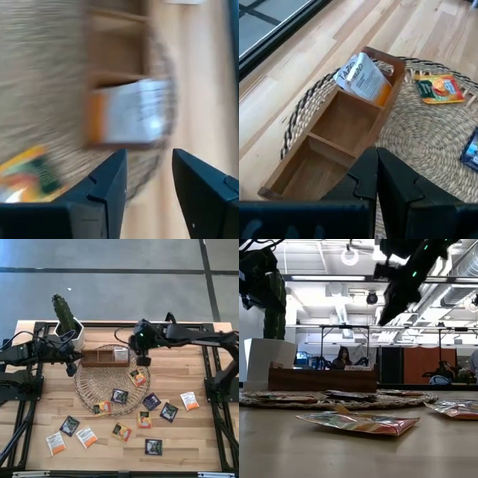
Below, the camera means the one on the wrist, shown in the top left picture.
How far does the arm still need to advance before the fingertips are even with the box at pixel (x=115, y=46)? Approximately 19.8 cm
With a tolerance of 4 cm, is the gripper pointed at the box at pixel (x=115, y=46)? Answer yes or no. No
